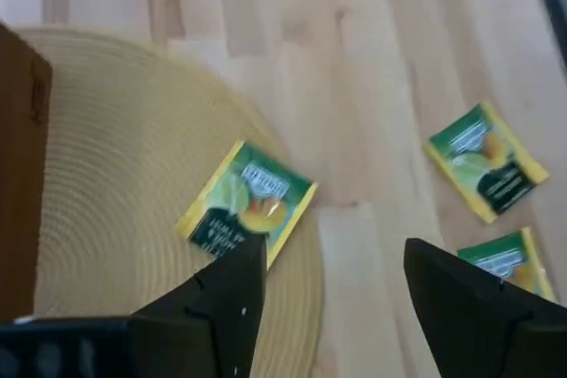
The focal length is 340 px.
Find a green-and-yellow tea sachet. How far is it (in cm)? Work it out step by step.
Location: (494, 172)
Endpoints: (455, 122), (517, 200)
Size in pixels = √((517 - 455)² + (200 - 122)²) = 100 px
Actual size ≈ 7.4 cm
Depth = focal length × actual size / size in pixels = 340 × 7.4 / 100 = 25.2 cm
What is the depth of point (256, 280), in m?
0.090
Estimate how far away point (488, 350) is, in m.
0.066
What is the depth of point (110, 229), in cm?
22.0
